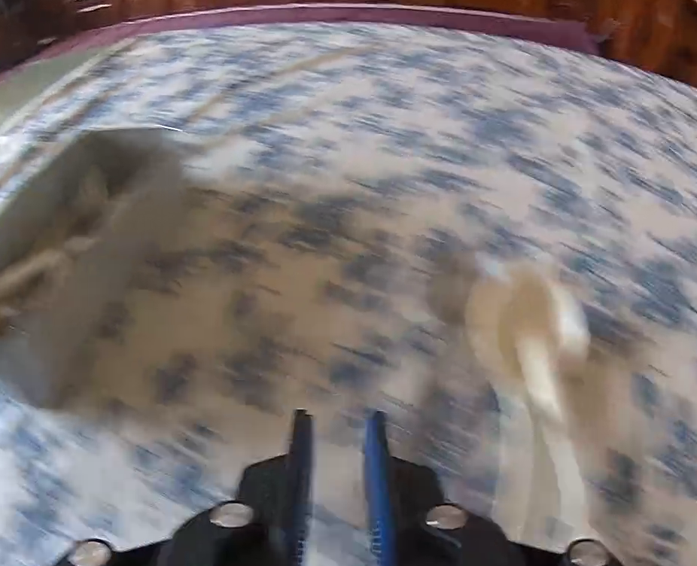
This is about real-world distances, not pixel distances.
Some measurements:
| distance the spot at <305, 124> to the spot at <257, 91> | 10.9 centimetres |
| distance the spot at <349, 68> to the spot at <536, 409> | 42.9 centimetres |
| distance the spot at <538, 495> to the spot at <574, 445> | 3.2 centimetres |
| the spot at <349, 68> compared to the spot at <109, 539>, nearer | the spot at <109, 539> |
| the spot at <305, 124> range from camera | 40.0 centimetres |
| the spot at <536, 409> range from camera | 20.5 centimetres |
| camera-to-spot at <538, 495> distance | 17.7 centimetres |
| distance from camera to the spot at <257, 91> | 46.4 centimetres |
